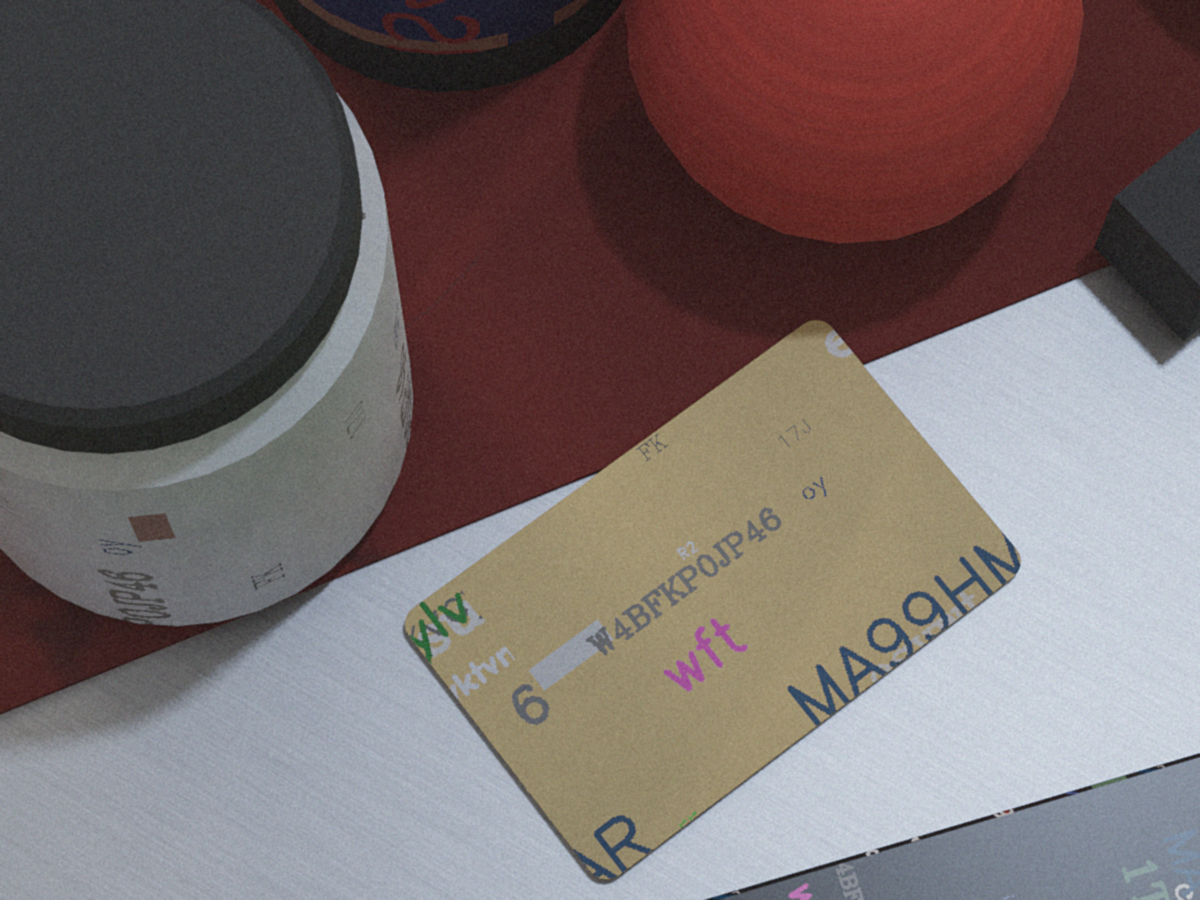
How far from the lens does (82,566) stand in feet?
1.577

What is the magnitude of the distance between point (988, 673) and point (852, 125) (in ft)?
0.305

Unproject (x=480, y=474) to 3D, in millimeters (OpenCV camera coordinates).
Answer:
(-19, 4, 521)

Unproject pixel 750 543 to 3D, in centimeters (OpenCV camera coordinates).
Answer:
(2.4, 1.5, 51.7)

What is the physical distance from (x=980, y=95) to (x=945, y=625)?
86 millimetres

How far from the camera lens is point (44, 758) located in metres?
0.508

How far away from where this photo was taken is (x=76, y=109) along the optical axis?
43.6 centimetres

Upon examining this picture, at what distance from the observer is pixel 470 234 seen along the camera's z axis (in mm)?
534

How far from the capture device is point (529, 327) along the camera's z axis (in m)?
0.529

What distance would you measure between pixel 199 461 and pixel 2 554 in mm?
89

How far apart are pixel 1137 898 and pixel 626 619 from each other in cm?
11.0

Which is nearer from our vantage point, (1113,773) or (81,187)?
(81,187)

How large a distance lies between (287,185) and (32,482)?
5.5 centimetres

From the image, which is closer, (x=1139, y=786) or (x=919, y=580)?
(x=1139, y=786)

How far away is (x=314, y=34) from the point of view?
54.0 cm

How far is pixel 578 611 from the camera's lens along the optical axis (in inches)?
20.22

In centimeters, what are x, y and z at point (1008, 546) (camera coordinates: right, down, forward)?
(6.5, 1.5, 51.7)

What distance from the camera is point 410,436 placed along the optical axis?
52.3cm

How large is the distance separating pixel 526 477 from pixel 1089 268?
0.327ft

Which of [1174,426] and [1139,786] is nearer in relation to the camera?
[1139,786]

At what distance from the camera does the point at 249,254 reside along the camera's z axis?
429mm
